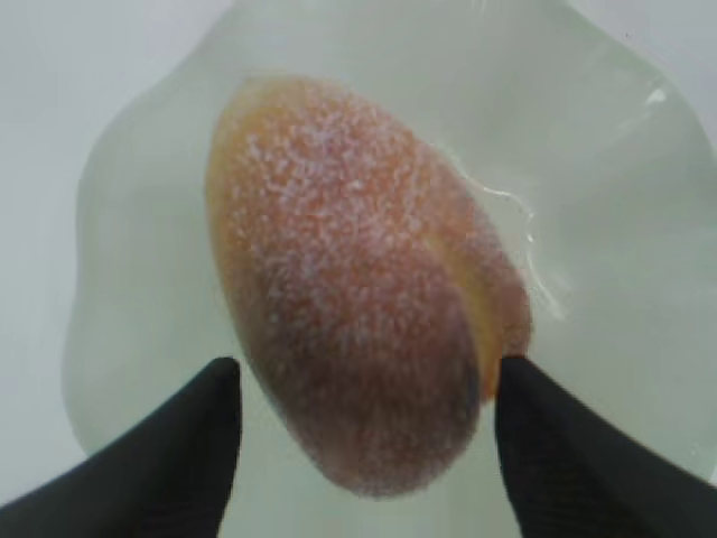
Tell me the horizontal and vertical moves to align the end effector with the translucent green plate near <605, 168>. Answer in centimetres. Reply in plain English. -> The gripper is lined up with the translucent green plate near <605, 168> once it moves 8.5 cm right and 2.9 cm up.
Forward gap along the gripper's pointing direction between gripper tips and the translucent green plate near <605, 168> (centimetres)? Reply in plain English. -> The forward offset of the translucent green plate near <605, 168> from the gripper's fingertips along the tool axis is 9.4 cm.
